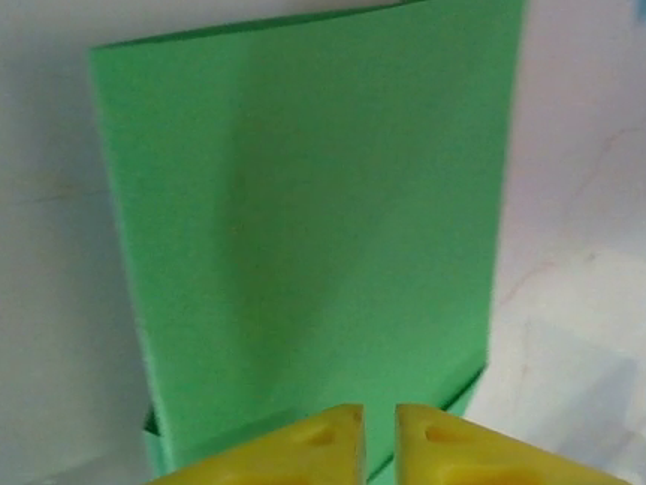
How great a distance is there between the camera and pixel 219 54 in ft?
0.26

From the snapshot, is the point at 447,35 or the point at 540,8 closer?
the point at 447,35

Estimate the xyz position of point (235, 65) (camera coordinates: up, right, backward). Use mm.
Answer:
(25, -12, -82)

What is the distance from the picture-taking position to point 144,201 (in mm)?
79

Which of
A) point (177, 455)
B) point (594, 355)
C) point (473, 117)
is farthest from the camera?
point (594, 355)

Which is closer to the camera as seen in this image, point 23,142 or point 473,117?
point 23,142

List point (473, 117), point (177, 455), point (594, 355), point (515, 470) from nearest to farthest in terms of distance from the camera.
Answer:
point (515, 470) < point (177, 455) < point (473, 117) < point (594, 355)

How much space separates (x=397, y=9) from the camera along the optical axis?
9.9 cm

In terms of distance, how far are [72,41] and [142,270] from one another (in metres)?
0.03

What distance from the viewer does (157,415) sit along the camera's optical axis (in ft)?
0.30

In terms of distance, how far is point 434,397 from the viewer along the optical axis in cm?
14.8

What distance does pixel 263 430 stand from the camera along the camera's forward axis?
0.11 metres

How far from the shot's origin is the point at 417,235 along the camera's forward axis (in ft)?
0.40

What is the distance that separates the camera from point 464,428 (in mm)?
80

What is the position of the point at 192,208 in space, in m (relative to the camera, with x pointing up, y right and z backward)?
(0.005, -0.018, -0.084)

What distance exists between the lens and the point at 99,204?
8.1 cm

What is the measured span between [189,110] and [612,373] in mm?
230

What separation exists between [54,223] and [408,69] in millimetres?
64

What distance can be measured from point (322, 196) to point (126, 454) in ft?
0.17

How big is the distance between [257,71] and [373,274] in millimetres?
48

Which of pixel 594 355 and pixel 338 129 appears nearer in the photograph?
pixel 338 129

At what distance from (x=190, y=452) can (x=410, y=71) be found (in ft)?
0.25

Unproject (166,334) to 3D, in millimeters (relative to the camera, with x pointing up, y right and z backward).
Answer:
(-13, -22, -88)
